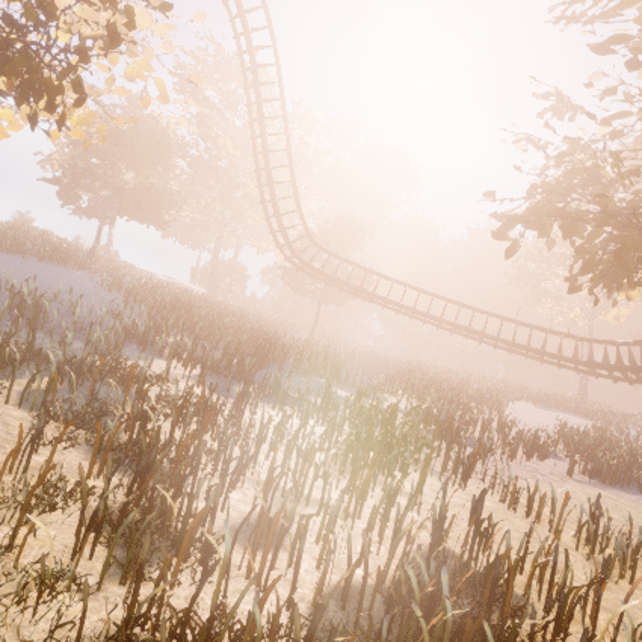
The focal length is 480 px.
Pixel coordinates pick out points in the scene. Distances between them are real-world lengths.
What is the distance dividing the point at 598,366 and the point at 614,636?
2019 cm

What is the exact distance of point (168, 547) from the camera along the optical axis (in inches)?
284

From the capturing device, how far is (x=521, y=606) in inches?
292

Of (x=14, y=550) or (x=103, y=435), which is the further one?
(x=103, y=435)

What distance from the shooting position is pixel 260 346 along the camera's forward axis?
84.0 feet

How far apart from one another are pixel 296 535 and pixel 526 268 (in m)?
43.2

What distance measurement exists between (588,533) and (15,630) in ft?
35.7

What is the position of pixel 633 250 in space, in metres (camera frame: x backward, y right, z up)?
(-10.26, 7.26, 1.66)

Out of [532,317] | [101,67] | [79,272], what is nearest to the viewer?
[101,67]

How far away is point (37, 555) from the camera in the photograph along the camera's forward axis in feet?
21.3

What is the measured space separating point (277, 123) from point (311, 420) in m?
44.8

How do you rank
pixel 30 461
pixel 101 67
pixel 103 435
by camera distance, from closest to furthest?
pixel 30 461, pixel 103 435, pixel 101 67

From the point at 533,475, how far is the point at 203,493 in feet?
37.4

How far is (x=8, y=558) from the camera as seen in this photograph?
661cm

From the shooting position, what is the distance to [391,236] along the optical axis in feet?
237

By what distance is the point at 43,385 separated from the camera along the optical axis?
1312 centimetres

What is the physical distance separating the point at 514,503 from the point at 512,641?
21.7 feet

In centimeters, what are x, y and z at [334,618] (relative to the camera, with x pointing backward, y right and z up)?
(-662, 23, -386)

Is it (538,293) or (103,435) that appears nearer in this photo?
(103,435)

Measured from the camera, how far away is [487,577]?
7744 mm

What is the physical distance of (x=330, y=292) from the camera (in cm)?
4099

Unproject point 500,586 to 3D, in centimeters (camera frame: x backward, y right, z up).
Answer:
(-793, 301, -435)

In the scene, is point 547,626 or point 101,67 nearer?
point 547,626
